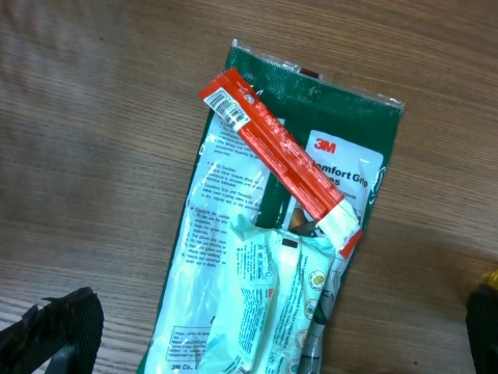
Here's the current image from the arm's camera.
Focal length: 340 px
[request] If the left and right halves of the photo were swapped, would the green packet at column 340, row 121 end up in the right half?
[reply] no
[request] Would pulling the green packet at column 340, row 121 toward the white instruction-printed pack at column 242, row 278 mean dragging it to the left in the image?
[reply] yes
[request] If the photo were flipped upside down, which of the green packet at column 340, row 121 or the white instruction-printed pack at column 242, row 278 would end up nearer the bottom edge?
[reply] the green packet
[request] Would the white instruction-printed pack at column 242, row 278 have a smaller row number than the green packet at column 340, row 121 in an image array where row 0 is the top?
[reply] no
